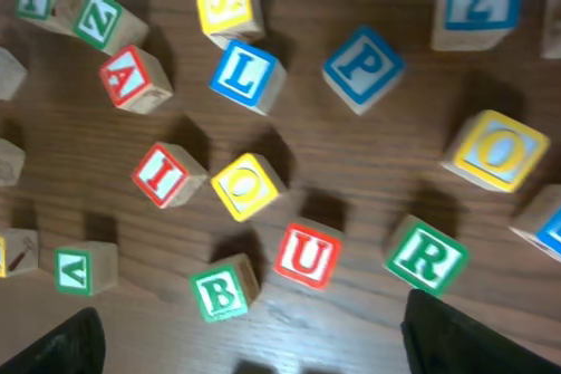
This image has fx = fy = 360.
Q: how much to move the arm left or right and up or down so it lines up with the yellow-faced cube at pixel x=497, y=150
In centimeters, please.
A: 11.9 cm to the right and 2.2 cm up to line up with the yellow-faced cube at pixel x=497, y=150.
Q: Would you say the red-framed cube at pixel x=311, y=243 is less than 20 cm from the gripper's fingertips? True or false?
A: True.
